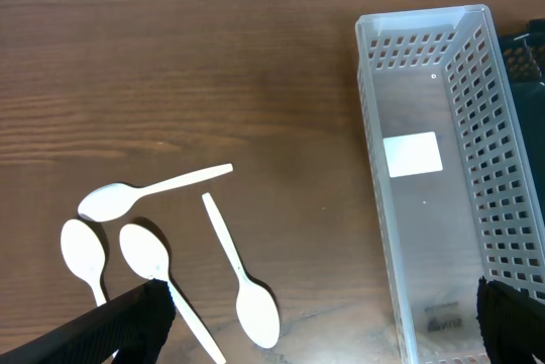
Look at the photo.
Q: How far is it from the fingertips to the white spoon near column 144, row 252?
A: approx. 29.8 cm
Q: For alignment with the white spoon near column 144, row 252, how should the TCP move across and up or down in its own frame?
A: 17.9 cm to the left and 13.7 cm down
